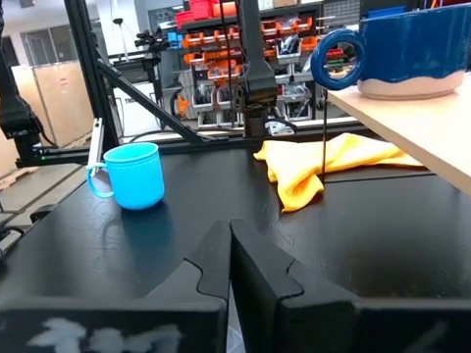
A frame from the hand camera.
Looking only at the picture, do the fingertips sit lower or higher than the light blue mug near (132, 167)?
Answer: In the picture, the fingertips appear lower than the light blue mug near (132, 167).
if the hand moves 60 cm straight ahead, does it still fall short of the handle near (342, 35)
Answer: no
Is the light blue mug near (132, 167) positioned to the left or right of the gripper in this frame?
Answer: It's left for the light blue mug near (132, 167).
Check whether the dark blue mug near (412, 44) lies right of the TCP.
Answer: yes
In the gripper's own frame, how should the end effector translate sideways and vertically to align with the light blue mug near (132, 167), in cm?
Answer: It's 10.8 cm left and 9.9 cm down.
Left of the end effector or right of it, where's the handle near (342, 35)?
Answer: Pretty sure it's right.
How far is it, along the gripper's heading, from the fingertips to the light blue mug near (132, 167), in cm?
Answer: Roughly 35.9 cm.
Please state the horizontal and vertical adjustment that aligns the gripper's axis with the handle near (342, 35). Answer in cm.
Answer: Shift 15.4 cm right and 8.0 cm up.
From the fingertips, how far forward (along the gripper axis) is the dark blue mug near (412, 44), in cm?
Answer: Around 25.1 cm forward.
